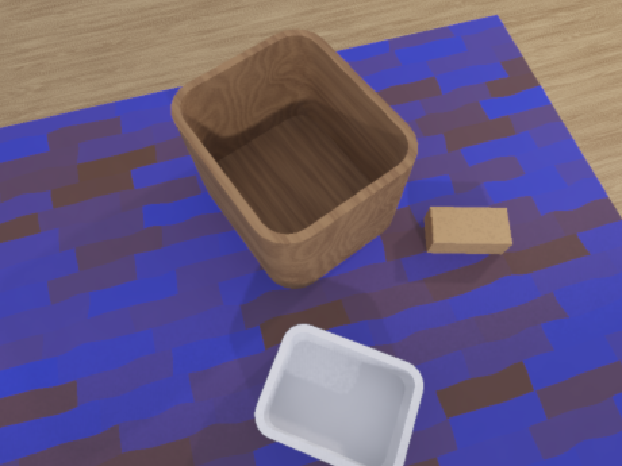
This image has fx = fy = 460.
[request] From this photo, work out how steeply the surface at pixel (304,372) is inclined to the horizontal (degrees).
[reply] 0
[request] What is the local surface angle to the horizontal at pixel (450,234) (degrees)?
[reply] 1
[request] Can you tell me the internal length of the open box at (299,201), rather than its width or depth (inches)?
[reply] 4.8
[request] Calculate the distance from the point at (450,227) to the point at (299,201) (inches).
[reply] 4.6
